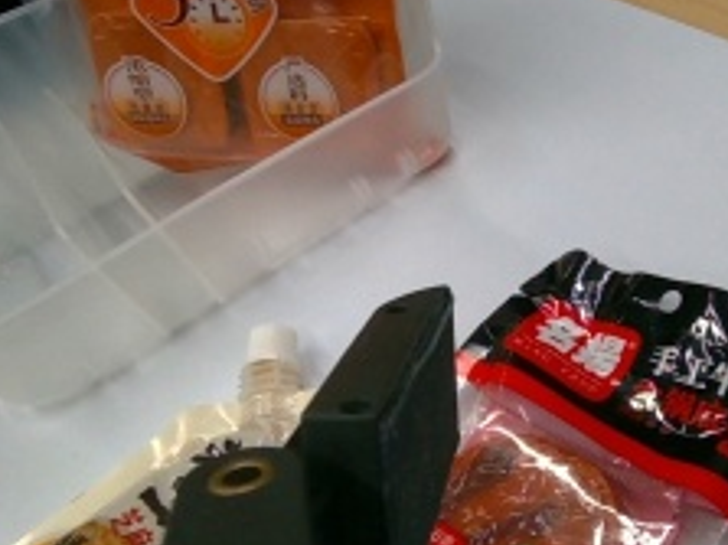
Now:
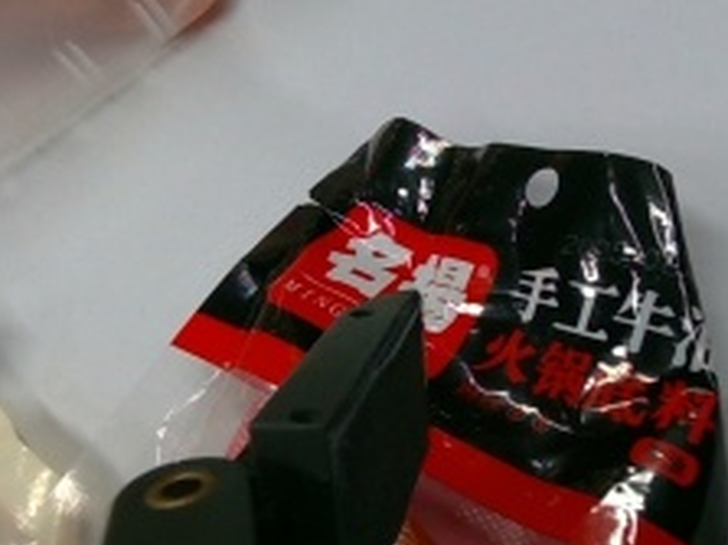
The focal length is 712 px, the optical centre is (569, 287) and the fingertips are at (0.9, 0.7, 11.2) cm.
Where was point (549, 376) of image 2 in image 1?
[671, 405]
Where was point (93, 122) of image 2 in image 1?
[358, 225]
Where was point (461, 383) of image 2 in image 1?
[621, 404]
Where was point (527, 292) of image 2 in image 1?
[658, 358]
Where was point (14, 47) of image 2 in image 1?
[328, 178]
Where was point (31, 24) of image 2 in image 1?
[341, 166]
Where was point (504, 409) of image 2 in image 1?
[645, 420]
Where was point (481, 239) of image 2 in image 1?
[631, 327]
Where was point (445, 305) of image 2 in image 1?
[607, 362]
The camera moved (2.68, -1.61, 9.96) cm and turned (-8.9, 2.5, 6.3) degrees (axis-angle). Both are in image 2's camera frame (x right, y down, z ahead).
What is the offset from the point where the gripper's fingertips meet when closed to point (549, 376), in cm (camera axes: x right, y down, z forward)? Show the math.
Same point in image 1: (671, 405)
Lens distortion: small
Without the rotation = (671, 405) rotated by (8.9, -2.5, -6.3) degrees = (644, 283)
Disparity in x = 644 - 549 = 95 px
Pixels from centre = 644 - 569 = 75 px
Depth = (focal length · move right - pixels from centre · move ahead) / disparity = (712 · 2.68 - 75 · 9.96) / 95 = (1908.16 - 747) / 95 = 1161.16 / 95 = 12.2 cm
Right of the camera = (x - centre x) · depth / focal length = (549 - 569) · 12.2 / 712 = -0.3 cm
Down from the camera = (y - centre y) · depth / focal length = (376 - 287) · 12.2 / 712 = 1.5 cm
Offset = (right, down, depth) - fingertips = (-0.3, 1.5, 12.2) - (0.9, 0.7, 11.2) = (-1.2, 0.8, 1.0) cm
Between the fingers? maybe
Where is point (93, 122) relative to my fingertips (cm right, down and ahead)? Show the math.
Same point in image 1: (358, 225)
Lens distortion: small
Without the rotation = (358, 225) rotated by (8.9, -2.5, -6.3) degrees = (306, 136)
Disparity in x = 306 - 93 = 213 px
Pixels from centre = 306 - 569 = -263 px
Depth = (focal length · move right - pixels from centre · move ahead) / disparity = (712 · 2.68 - (-263) · 9.96) / 213 = (1908.16 - (-2619.48)) / 213 = 4527.64 / 213 = 21.3 cm
Right of the camera ≈ -14.4 cm
Down from the camera ≈ -5.0 cm
Offset = (right, down, depth) - fingertips = (-14.4, -5.0, 21.3) - (0.9, 0.7, 11.2) = (-15.3, -5.7, 10.1) cm
Between the fingers? no
